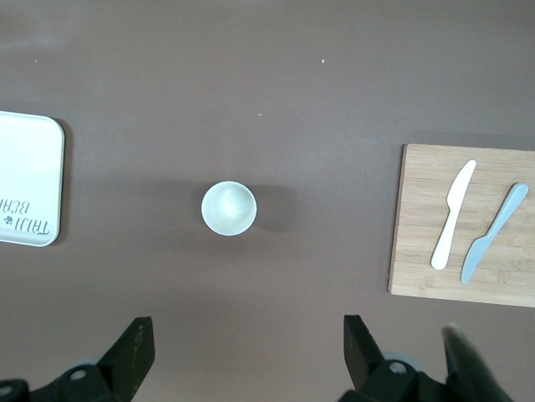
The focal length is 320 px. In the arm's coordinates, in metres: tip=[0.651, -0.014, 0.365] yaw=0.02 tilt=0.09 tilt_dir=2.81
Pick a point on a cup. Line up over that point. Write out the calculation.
Cup: pixel (229, 204)
Going straight down, the gripper lands at: (280, 220)
Gap right in the image ~ -0.084 m
Gap up in the image ~ 0.026 m
Image right, in the arm's axes = (cos(yaw), sin(yaw)) = (cos(0.02), sin(0.02)) = (1.000, 0.020)
Image up, in the arm's axes = (-sin(yaw), cos(yaw)) = (-0.020, 1.000)
Move = gap right * image right + gap up * image up = -0.084 * (1.000, 0.020) + 0.026 * (-0.020, 1.000) = (-0.085, 0.024) m
New position = tip + move = (0.651, -0.014) + (-0.085, 0.024) = (0.566, 0.010) m
Length of the move = sqrt((-0.085)**2 + 0.024**2) = 0.088 m
Lined up before the move (within 0.02 m)? 0.088 >= 0.02, so no
